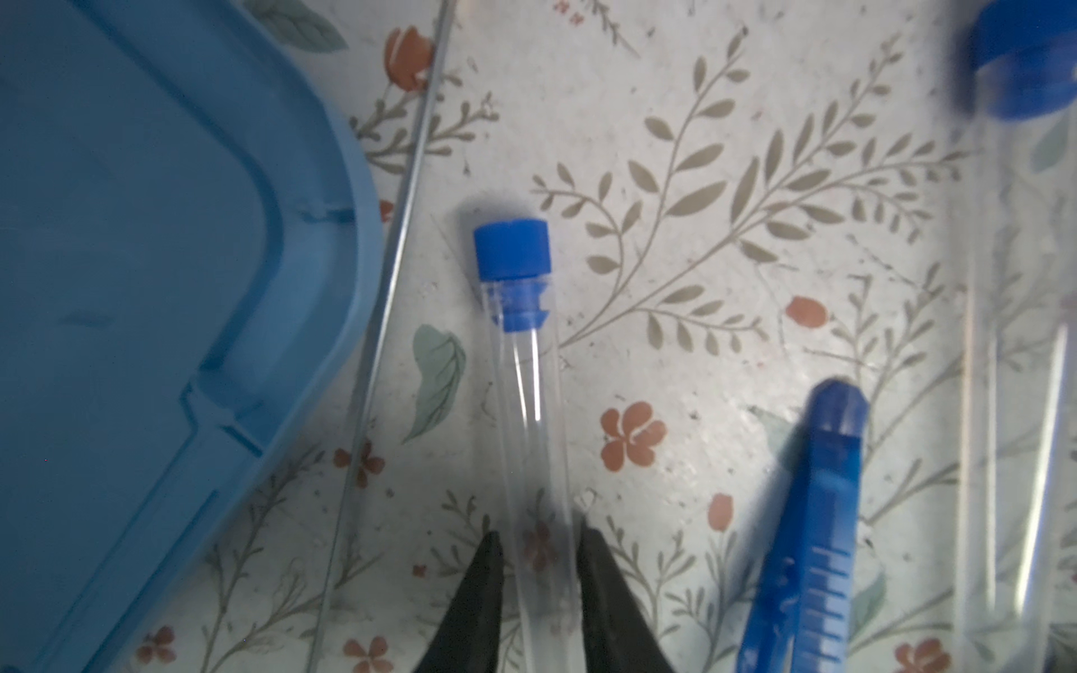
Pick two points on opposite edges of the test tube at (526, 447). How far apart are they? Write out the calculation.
True size ≈ 1.5 cm
Endpoints: (502, 450), (564, 444)
Size in the image = √((564 − 502)² + (450 − 444)²) = 62 px
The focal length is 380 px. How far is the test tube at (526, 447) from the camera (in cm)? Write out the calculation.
Distance = focal length × true size / size in the image = 380 × 1.5 / 62 = 9.2 cm
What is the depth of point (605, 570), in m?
0.079
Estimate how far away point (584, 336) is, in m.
0.089
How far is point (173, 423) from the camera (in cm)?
9.0
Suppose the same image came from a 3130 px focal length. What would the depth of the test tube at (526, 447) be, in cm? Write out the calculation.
Distance = focal length × true size / size in the image = 3130 × 1.5 / 62 = 75.7 cm
